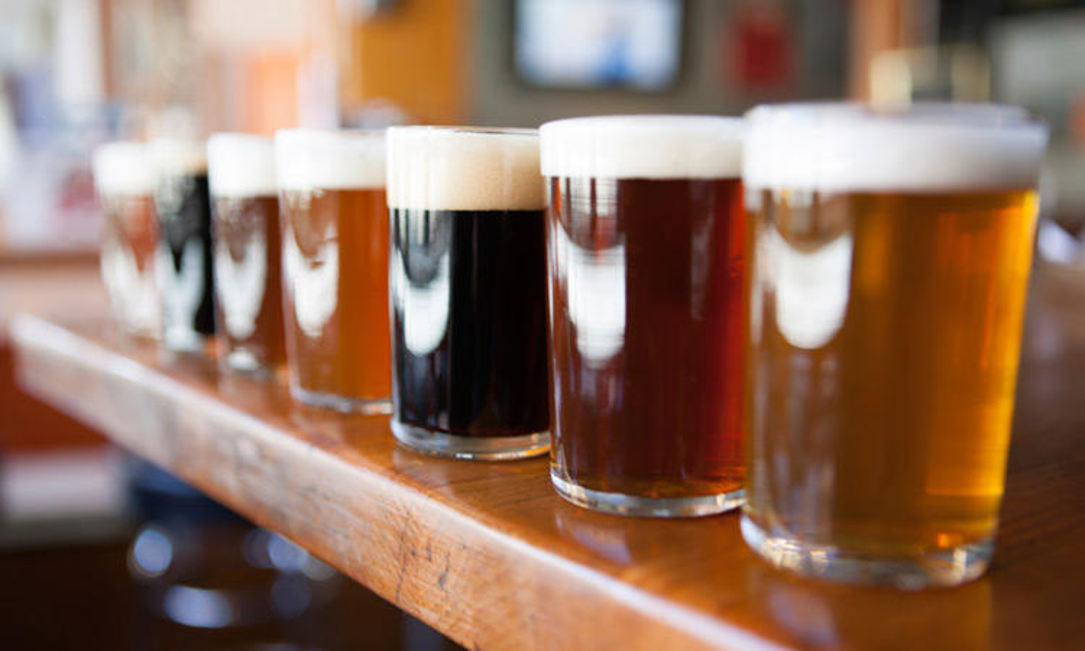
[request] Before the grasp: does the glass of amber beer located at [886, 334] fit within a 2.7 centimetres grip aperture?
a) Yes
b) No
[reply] b
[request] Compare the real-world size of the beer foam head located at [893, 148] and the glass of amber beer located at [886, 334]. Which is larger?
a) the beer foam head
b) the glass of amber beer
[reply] b
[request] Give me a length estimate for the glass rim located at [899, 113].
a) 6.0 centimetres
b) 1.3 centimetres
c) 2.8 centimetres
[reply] a
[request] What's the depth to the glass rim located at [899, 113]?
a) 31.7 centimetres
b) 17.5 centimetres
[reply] a
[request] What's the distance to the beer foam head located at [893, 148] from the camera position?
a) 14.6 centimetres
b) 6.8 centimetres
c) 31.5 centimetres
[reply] c
